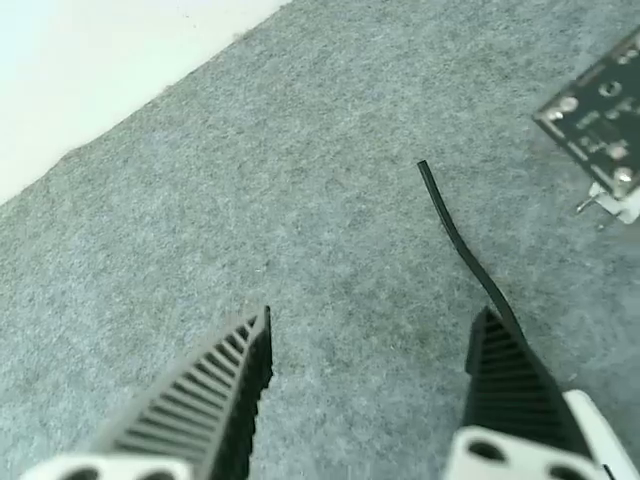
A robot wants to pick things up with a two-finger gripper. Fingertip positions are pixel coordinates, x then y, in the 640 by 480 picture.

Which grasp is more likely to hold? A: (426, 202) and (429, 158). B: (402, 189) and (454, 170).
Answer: B

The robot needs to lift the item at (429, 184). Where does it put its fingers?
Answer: [[408, 203], [459, 181]]

